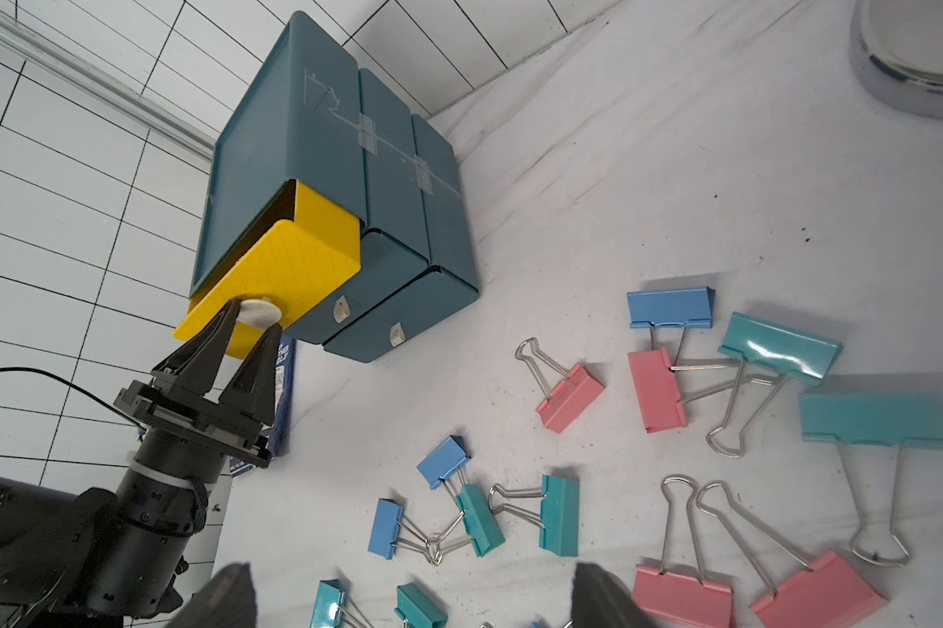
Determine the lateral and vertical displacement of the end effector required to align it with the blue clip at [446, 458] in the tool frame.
Aligning the claw with the blue clip at [446, 458] in gripper coordinates takes 3.0 centimeters to the right and 18.4 centimeters down.
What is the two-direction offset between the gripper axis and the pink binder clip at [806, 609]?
It's 19.9 centimeters to the right and 12.0 centimeters down in the gripper's frame.
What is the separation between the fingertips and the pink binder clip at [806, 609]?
24.4 centimeters in a straight line.
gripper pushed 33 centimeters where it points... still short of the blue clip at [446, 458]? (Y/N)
N
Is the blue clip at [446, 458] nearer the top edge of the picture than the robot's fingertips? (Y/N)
Y.
